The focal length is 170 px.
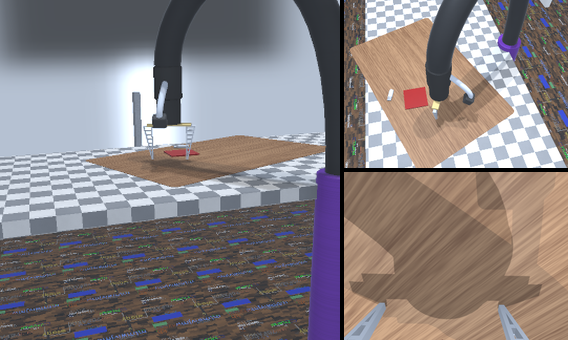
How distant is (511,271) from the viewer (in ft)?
0.345

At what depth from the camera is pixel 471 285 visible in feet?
0.361

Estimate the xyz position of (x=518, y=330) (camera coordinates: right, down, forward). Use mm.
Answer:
(35, 42, 94)

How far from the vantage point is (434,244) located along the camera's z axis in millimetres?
97

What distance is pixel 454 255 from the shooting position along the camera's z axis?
101 millimetres

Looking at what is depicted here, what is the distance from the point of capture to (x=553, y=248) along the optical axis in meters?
0.098

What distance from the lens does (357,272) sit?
10.6 cm

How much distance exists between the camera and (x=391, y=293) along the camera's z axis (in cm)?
11.4

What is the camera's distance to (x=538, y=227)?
0.303 feet

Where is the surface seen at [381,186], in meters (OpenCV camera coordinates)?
(-0.038, -0.035, 0.084)

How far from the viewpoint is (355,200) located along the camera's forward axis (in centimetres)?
8.7
